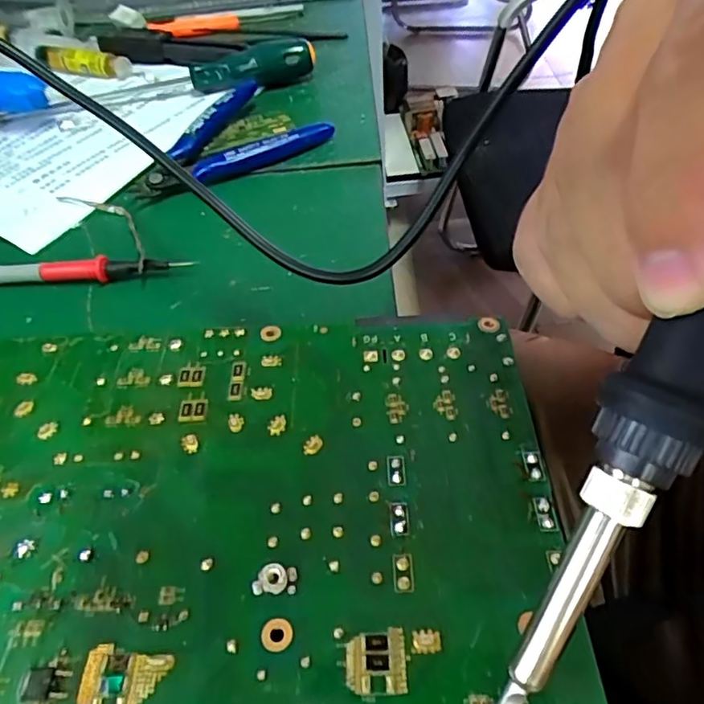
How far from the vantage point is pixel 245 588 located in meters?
0.15

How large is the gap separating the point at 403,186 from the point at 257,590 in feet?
4.31

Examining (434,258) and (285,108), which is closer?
(285,108)

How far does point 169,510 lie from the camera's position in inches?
6.48

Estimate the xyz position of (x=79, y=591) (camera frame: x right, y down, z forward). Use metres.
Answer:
(-0.071, 0.062, 0.150)

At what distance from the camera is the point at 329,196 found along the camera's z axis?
325mm

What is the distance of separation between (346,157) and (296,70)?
11.2 cm

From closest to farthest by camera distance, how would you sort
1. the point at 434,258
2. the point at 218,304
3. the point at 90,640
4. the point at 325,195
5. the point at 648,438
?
the point at 648,438 < the point at 90,640 < the point at 218,304 < the point at 325,195 < the point at 434,258

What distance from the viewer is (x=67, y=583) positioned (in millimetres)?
151

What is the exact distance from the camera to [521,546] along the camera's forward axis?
153 mm

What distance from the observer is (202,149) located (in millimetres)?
358

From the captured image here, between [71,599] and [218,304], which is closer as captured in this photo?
[71,599]

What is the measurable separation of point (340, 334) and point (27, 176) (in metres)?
0.26

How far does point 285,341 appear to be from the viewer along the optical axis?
0.20 m

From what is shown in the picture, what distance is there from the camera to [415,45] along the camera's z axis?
2.19 m

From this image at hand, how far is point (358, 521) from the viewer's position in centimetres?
16.0

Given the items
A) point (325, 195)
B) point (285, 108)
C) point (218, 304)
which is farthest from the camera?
point (285, 108)

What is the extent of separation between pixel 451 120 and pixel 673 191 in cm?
119.7

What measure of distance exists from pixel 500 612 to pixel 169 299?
0.20 m

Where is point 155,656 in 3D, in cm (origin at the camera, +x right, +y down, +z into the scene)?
(-4.7, 7.3, 13.9)

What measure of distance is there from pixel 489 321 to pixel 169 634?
14.0cm

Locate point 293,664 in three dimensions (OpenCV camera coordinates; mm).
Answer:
(-14, 74, 136)

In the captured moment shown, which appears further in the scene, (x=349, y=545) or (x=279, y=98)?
(x=279, y=98)
